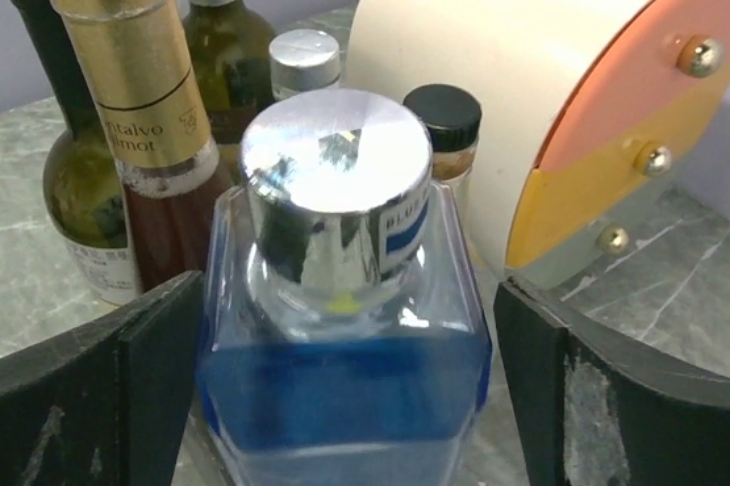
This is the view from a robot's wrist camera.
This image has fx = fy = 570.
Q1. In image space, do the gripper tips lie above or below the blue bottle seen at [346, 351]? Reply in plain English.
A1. In the picture, the gripper tips are above the blue bottle seen at [346, 351].

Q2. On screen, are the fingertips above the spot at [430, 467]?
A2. Yes.

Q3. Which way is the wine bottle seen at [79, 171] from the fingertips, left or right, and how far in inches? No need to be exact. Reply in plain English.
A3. Looks like 5 in left.

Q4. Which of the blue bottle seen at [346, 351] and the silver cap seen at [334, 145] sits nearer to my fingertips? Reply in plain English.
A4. The nearer one: the blue bottle.

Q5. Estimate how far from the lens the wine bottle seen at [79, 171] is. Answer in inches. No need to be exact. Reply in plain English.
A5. It's 10 in away.

